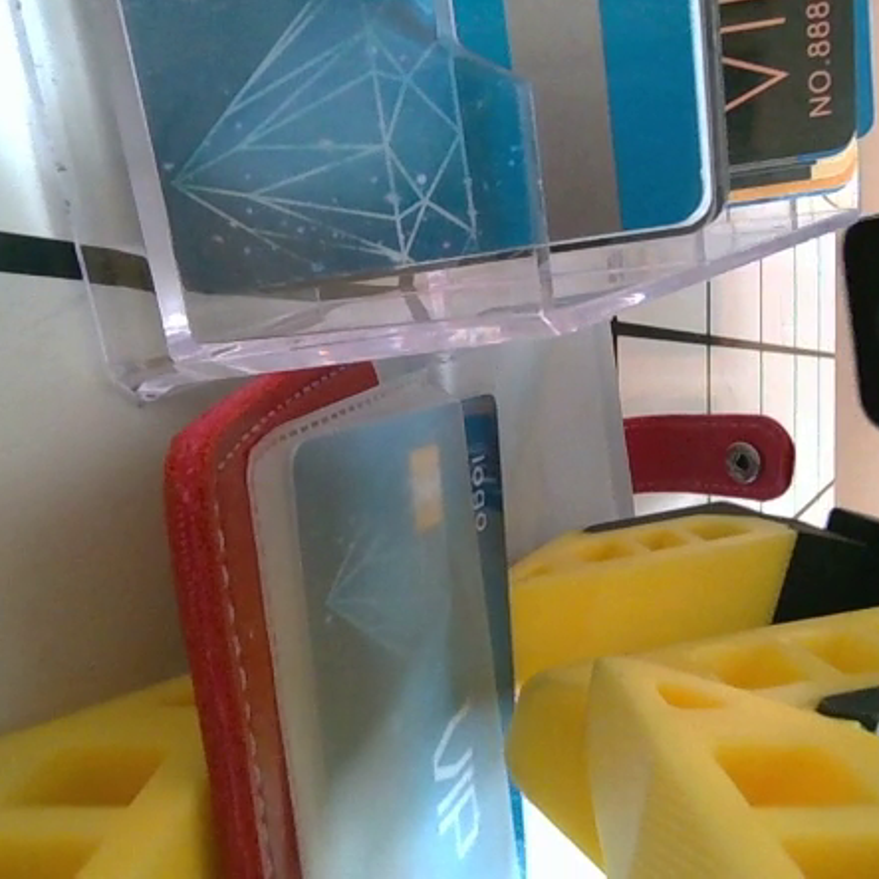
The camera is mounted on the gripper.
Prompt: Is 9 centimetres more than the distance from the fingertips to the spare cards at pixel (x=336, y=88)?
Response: yes

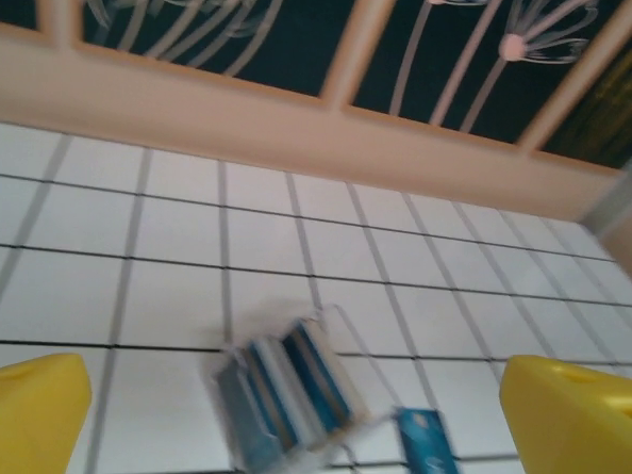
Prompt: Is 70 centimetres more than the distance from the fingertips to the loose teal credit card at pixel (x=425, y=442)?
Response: yes

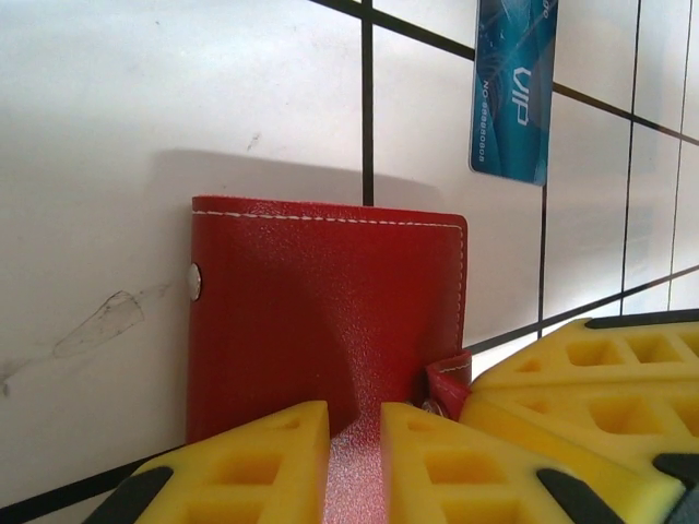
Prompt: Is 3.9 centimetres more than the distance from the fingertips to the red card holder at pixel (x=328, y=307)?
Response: yes

